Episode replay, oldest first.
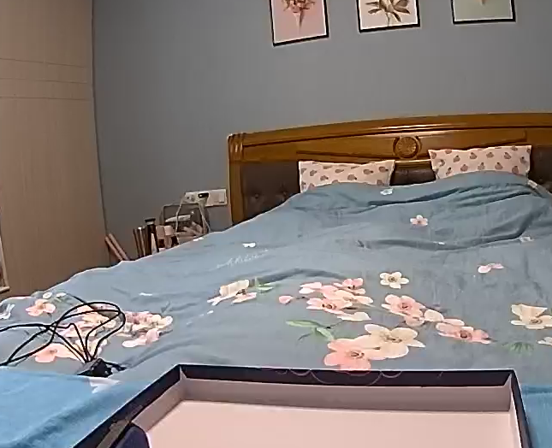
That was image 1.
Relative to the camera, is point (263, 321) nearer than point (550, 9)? yes
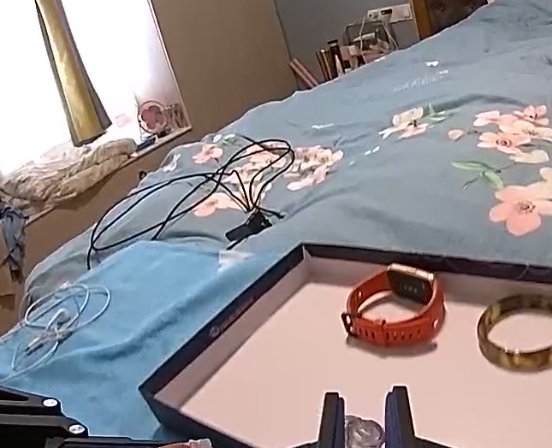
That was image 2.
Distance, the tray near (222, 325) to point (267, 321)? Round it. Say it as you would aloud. four centimetres
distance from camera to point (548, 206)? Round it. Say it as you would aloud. fifty-two centimetres
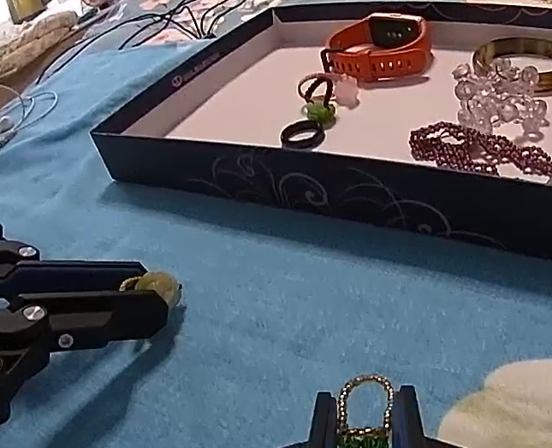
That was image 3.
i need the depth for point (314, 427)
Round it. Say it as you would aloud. ten centimetres
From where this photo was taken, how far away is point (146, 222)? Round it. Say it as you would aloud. twenty-five centimetres
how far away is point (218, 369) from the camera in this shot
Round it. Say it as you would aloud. seventeen centimetres
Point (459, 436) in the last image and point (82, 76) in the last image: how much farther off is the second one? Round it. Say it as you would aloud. thirty-eight centimetres
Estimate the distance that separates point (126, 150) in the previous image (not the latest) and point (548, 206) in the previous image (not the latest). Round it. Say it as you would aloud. two hundred twenty-one centimetres
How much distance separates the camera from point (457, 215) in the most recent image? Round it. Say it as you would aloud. eighteen centimetres
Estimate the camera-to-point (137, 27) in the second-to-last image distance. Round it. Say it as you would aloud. two hundred fifty-five centimetres
